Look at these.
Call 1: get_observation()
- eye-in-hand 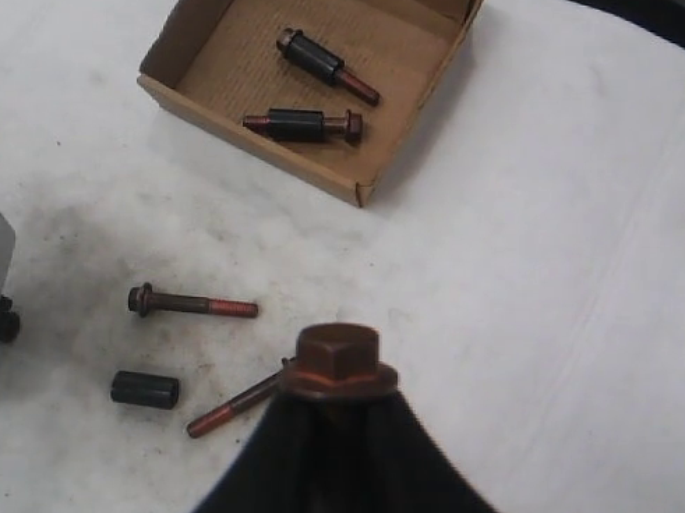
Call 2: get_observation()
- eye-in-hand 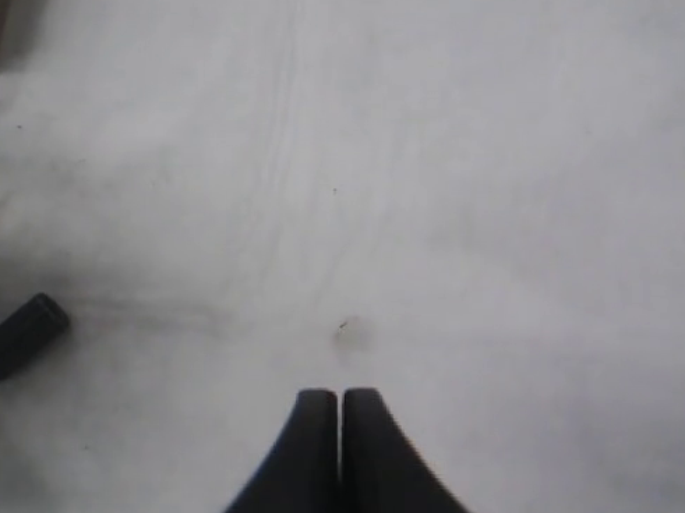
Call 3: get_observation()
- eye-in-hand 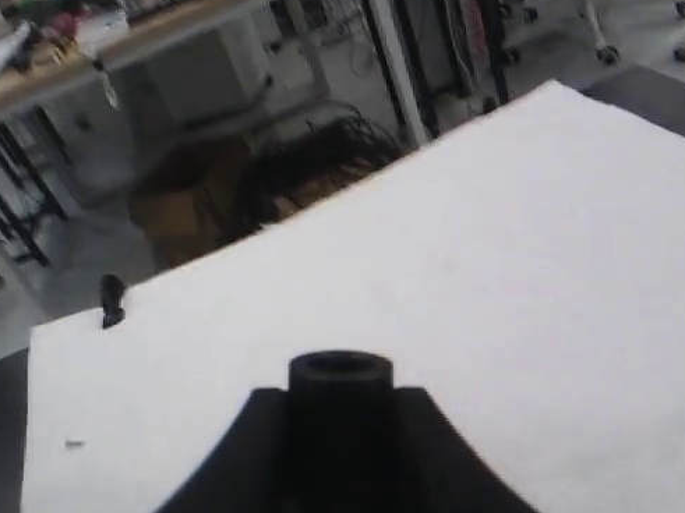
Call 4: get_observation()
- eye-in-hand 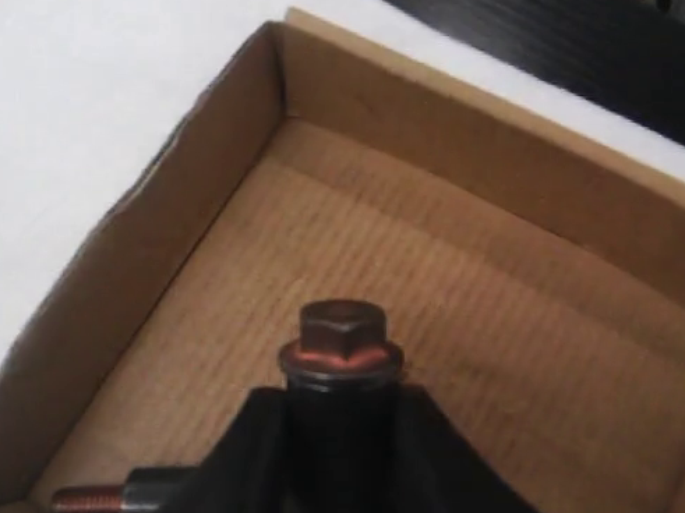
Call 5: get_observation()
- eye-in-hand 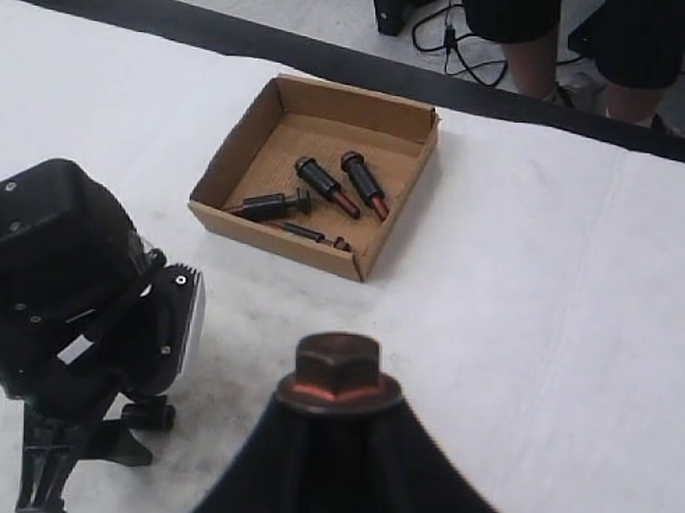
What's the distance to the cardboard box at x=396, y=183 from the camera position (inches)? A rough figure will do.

That's 22 inches.

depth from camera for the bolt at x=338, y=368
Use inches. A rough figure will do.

The depth is 4 inches.

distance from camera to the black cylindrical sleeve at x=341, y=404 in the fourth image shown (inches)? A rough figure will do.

Somewhere near 4 inches.

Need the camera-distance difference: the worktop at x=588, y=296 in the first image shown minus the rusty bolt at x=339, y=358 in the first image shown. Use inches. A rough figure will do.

11 inches behind.

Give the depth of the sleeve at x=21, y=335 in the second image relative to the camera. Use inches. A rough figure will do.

About 11 inches.

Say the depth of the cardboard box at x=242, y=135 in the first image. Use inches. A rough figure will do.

Approximately 16 inches.

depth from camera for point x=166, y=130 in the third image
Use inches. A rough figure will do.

The depth is 125 inches.

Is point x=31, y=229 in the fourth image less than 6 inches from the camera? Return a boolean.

false

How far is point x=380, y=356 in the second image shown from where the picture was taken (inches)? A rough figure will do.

Looks like 10 inches.

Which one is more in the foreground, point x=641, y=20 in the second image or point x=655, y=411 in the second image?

Point x=655, y=411 in the second image is in front.

